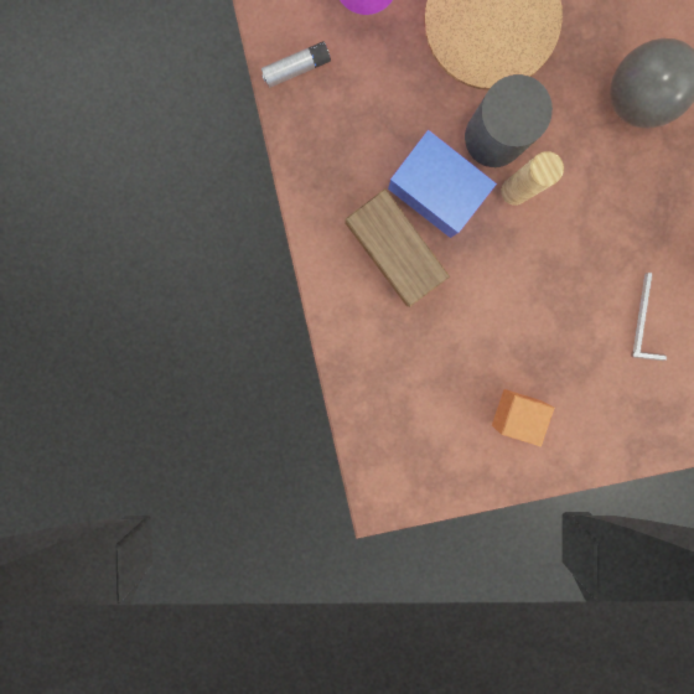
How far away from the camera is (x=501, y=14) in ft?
1.322

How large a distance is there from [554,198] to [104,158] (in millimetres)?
1196

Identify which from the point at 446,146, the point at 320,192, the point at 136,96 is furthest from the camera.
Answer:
the point at 136,96

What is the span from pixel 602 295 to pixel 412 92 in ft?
0.695

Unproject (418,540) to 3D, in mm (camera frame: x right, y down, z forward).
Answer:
(177, 482, 1365)

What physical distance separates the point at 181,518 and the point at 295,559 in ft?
0.990

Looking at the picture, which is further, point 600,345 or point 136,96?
point 136,96

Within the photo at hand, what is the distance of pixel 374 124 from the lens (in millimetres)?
414

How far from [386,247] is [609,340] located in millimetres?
189

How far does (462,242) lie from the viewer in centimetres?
42.0

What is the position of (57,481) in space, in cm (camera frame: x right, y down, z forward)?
(-71.9, 33.4, 136.5)

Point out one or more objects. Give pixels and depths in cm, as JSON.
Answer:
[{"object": "battery", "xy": [296, 65], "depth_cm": 39.8}, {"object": "hex key", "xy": [641, 325], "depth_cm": 41.8}, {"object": "ball", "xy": [653, 83], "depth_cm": 35.9}, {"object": "cylinder", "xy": [533, 177], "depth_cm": 34.7}, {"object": "block", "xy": [397, 248], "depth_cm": 39.4}]

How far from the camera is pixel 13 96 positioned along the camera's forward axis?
129.4 cm

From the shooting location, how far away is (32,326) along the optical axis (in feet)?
4.381

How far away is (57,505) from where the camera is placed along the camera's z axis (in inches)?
53.92

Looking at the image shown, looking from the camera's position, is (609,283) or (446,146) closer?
(446,146)

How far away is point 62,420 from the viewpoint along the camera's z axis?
1353mm

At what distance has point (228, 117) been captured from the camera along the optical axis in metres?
1.291
